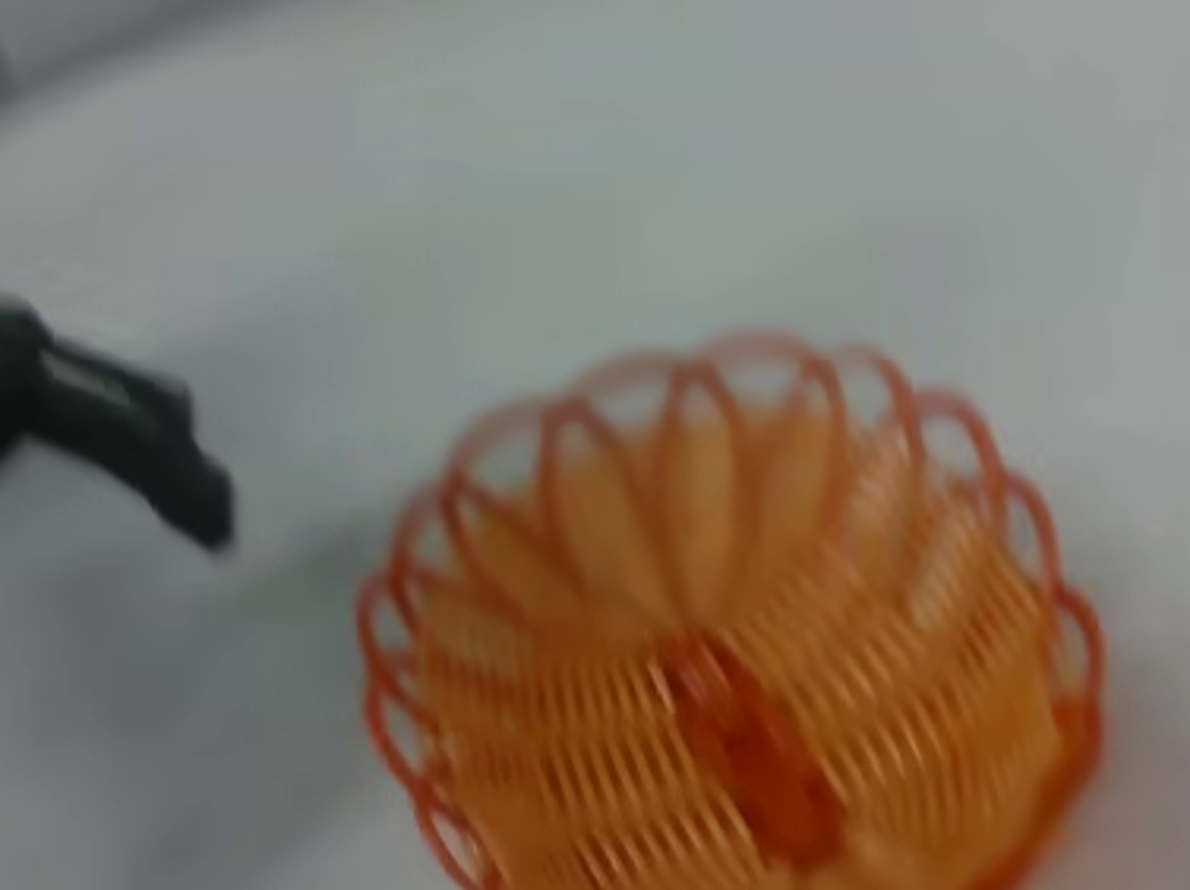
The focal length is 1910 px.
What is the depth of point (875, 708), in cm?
36.4
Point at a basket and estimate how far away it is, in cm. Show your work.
Pixel: (737, 661)
Edge pixels: (419, 810), (1051, 539)
Size in the image = √((1051 - 419)² + (810 - 539)²) = 688 px
Actual size ≈ 13.9 cm
Distance from the camera = focal length × actual size / size in the image = 1910 × 13.9 / 688 = 38.6 cm
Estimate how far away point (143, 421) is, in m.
0.42
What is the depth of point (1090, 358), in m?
0.44
